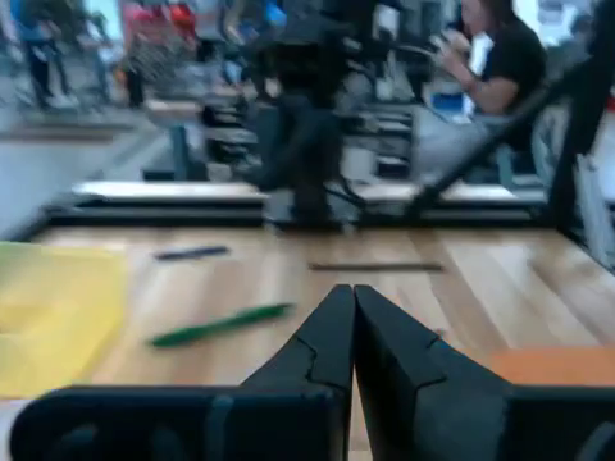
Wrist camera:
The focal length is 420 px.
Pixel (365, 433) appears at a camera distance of 0.290m.
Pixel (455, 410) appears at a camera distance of 0.047m.
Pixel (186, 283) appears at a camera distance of 0.462m.
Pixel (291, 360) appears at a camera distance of 0.065m.
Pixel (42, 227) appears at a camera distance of 0.574m.
